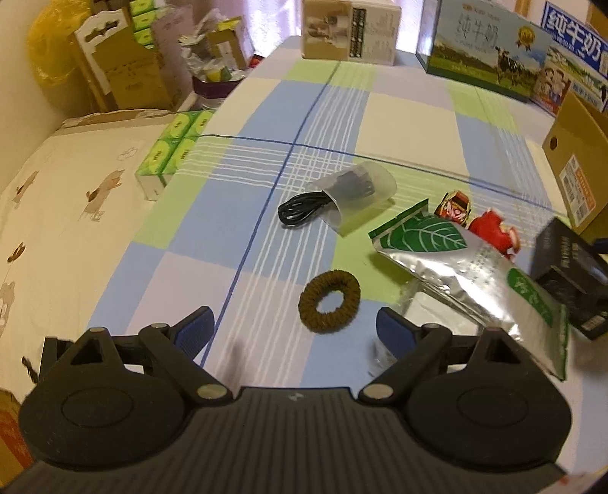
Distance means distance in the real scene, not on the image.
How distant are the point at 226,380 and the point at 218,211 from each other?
15.7cm

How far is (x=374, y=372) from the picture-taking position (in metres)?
0.181

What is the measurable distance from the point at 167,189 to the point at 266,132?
141mm

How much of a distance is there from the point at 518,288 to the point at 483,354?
0.438 ft

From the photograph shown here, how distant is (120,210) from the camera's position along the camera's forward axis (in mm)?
636

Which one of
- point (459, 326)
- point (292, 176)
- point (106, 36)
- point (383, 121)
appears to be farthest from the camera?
point (106, 36)

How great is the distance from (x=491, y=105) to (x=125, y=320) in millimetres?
645

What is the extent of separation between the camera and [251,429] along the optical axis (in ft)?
0.158

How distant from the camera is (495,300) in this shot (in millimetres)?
156

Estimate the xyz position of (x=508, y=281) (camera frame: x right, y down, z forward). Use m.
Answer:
(0.150, 0.028, 0.159)

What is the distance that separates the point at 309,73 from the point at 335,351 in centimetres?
44.3

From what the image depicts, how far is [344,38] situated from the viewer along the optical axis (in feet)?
1.392

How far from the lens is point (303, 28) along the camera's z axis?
1.360 ft

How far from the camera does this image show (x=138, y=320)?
8.06 inches

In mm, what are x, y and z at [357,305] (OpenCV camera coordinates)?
(45, 47, 201)

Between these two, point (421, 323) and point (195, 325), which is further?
point (421, 323)

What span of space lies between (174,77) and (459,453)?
1.198 metres

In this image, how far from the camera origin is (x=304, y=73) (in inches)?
16.95

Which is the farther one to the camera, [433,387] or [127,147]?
[127,147]

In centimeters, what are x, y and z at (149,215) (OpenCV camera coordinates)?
(-15.3, -2.8, 26.7)

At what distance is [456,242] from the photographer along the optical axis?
0.187m

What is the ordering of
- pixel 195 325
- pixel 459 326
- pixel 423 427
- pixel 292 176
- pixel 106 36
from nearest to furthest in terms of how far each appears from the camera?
pixel 423 427 → pixel 195 325 → pixel 459 326 → pixel 292 176 → pixel 106 36

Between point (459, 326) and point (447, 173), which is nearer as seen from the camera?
point (459, 326)
